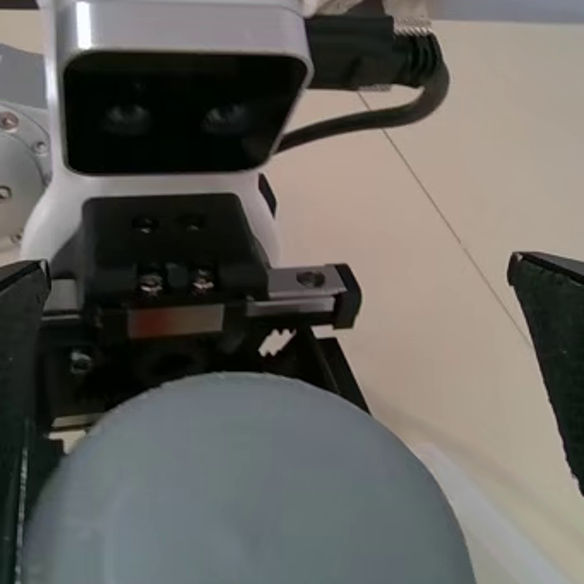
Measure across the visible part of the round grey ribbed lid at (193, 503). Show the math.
Real size ≈ 4.8 cm
Endpoints: (38, 503), (446, 503)
Size in the image = 446 - 38 = 408 px
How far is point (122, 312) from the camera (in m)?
0.13
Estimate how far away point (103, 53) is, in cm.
10.2
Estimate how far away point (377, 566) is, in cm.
7.2
